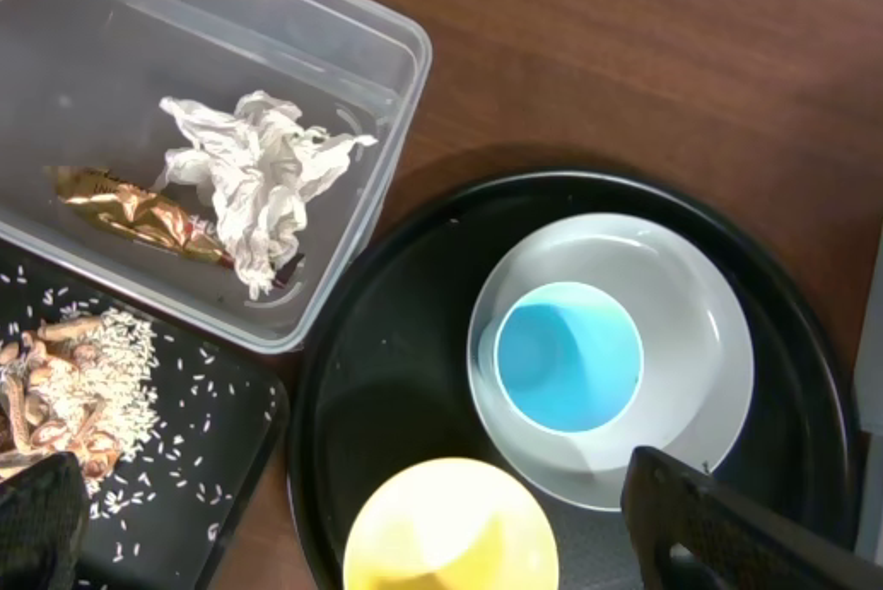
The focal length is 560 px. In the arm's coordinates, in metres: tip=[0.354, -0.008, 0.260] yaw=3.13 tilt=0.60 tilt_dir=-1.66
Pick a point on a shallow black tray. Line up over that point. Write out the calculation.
Shallow black tray: pixel (383, 407)
Going straight down, the gripper lands at: (337, 396)
Error right in the image ≈ 0.030 m
Error up in the image ≈ -0.008 m
Image right, in the arm's axes = (cos(yaw), sin(yaw)) = (cos(3.13), sin(3.13)) = (-1.000, 0.012)
Image up, in the arm's axes = (-sin(yaw), cos(yaw)) = (-0.012, -1.000)
Move = error right * image right + error up * image up = 0.030 * (-1.000, 0.012) + (-0.008) * (-0.012, -1.000) = (-0.030, 0.008) m
Goal = tip + move = (0.354, -0.008) + (-0.030, 0.008) = (0.324, 0.000) m
Length of the move = sqrt((-0.030)^2 + 0.008^2) = 0.031 m
Lined up to begin with (within 0.02 m)? 0.031 >= 0.02, so no
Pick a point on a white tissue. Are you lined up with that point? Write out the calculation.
White tissue: pixel (262, 163)
Going straight down, the gripper lands at: (337, 396)
Error right in the image ≈ -0.049 m
Error up in the image ≈ 0.141 m
Image right, in the arm's axes = (cos(yaw), sin(yaw)) = (cos(3.13), sin(3.13)) = (-1.000, 0.012)
Image up, in the arm's axes = (-sin(yaw), cos(yaw)) = (-0.012, -1.000)
Move = error right * image right + error up * image up = -0.049 * (-1.000, 0.012) + 0.141 * (-0.012, -1.000) = (0.047, -0.142) m
Goal = tip + move = (0.354, -0.008) + (0.047, -0.142) = (0.401, -0.150) m
Length of the move = sqrt(0.047^2 + (-0.142)^2) = 0.150 m
Lined up (within 0.02 m)? 0.150 >= 0.02, so no
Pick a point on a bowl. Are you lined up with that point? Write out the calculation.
Bowl: pixel (619, 253)
Going straight down, the gripper lands at: (337, 396)
Error right in the image ≈ 0.191 m
Error up in the image ≈ 0.096 m
Image right, in the arm's axes = (cos(yaw), sin(yaw)) = (cos(3.13), sin(3.13)) = (-1.000, 0.012)
Image up, in the arm's axes = (-sin(yaw), cos(yaw)) = (-0.012, -1.000)
Move = error right * image right + error up * image up = 0.191 * (-1.000, 0.012) + 0.096 * (-0.012, -1.000) = (-0.192, -0.094) m
Goal = tip + move = (0.354, -0.008) + (-0.192, -0.094) = (0.162, -0.102) m
Length of the move = sqrt((-0.192)^2 + (-0.094)^2) = 0.214 m
Lined up (within 0.02 m)? 0.214 >= 0.02, so no
